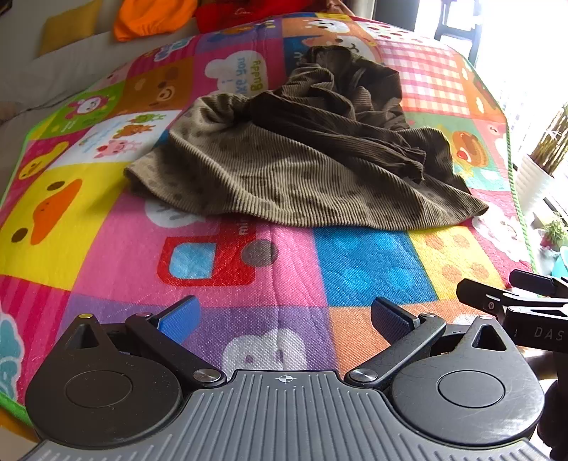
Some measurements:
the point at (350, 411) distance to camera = 48 mm
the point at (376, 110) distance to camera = 376 mm
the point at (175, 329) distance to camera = 103 mm
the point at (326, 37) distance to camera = 443 mm
